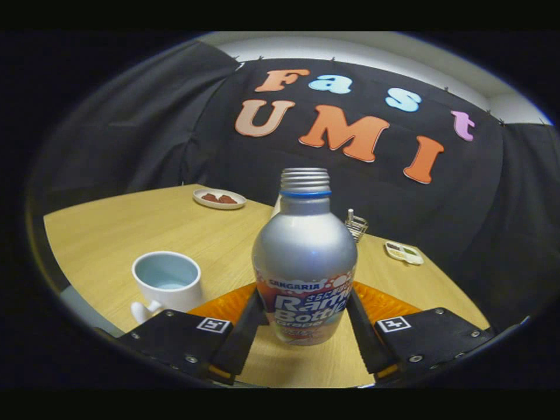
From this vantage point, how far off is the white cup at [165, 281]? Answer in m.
0.184 m
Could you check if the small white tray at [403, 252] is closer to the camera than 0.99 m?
Yes
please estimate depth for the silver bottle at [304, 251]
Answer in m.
0.093 m
